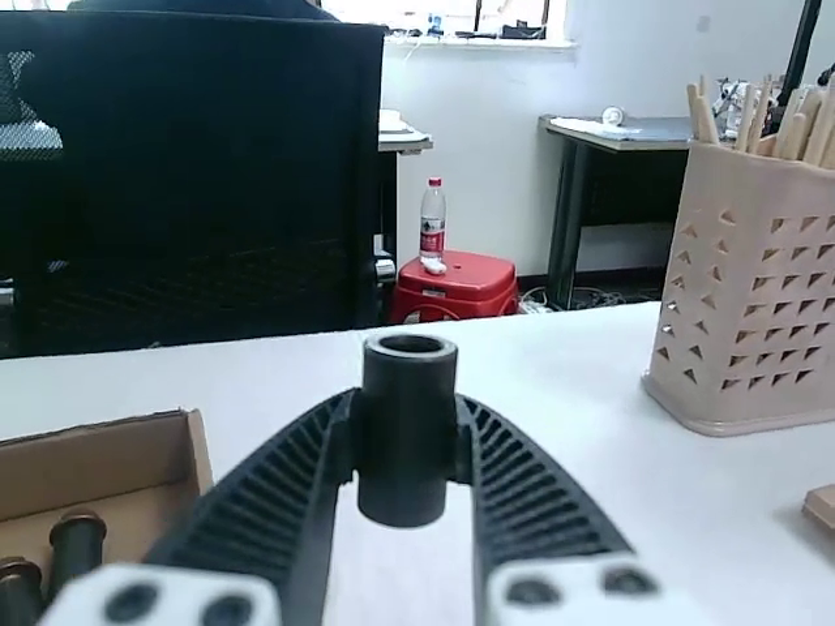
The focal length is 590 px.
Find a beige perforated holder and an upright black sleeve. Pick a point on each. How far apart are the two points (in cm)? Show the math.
Beige perforated holder: at (757, 314), depth ≈ 30.0 cm
Upright black sleeve: at (407, 462), depth ≈ 12.0 cm
Gap across the image ≈ 17.3 cm
Depth gap = 30.0 - 12.0 = 18.0 cm
Total distance = √(gap across the image² + depth gap²) = √(17.3² + 18.0²) = 25.0 cm
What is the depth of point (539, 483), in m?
0.098
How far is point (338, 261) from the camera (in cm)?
75.7
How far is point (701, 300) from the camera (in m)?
0.324
